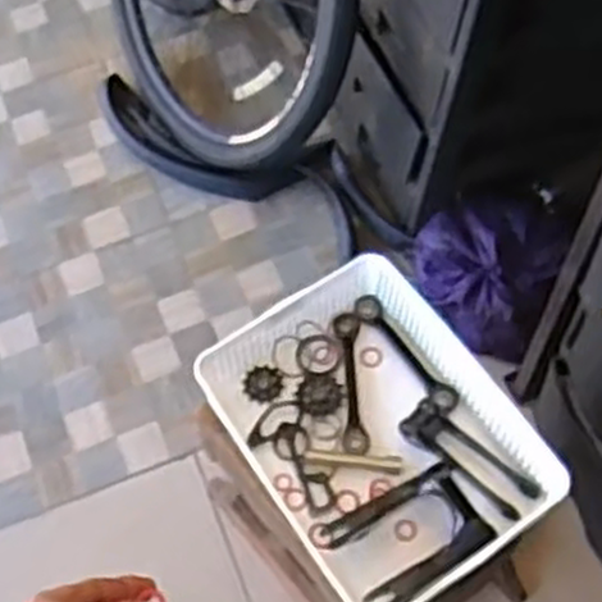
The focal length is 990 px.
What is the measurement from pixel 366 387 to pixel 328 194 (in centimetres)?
66.9

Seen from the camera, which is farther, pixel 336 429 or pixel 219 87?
pixel 219 87

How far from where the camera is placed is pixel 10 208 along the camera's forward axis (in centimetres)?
172.0

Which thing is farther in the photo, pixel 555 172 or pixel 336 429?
pixel 555 172

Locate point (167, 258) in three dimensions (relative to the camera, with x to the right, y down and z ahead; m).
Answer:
(-0.226, -0.072, 1.668)

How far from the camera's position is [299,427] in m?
1.07

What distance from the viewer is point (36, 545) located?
1.46m

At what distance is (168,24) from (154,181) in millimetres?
304

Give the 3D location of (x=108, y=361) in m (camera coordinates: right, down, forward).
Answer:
(-0.309, 0.097, 1.587)

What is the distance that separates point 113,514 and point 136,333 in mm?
290

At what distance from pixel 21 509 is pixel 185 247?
1.629 feet

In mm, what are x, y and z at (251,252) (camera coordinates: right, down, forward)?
(-84, -81, 1675)

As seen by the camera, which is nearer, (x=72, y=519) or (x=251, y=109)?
(x=72, y=519)

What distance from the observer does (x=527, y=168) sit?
1.52m

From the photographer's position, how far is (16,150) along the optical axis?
178.4 cm

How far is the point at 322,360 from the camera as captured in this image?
111.4 centimetres

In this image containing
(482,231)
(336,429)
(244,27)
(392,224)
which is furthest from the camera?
(244,27)

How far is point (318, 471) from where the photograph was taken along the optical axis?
41.52 inches

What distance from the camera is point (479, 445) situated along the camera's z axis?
105.9 centimetres

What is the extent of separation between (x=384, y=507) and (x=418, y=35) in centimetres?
66.0

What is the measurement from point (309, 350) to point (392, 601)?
292 millimetres

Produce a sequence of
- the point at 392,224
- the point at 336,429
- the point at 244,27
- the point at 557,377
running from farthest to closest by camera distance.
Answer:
1. the point at 244,27
2. the point at 392,224
3. the point at 557,377
4. the point at 336,429

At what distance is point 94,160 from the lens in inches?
69.53
